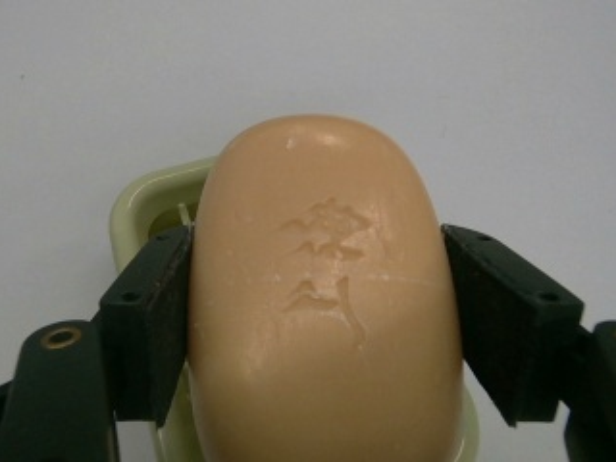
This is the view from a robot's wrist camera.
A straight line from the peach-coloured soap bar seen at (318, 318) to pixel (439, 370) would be 24 mm long.
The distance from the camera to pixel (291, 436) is 67 mm.
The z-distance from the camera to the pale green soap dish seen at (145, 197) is 139 mm.
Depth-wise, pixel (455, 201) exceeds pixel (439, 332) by 113 mm.
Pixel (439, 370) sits 76 mm from the camera.
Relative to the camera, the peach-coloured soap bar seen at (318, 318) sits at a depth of 72 mm.
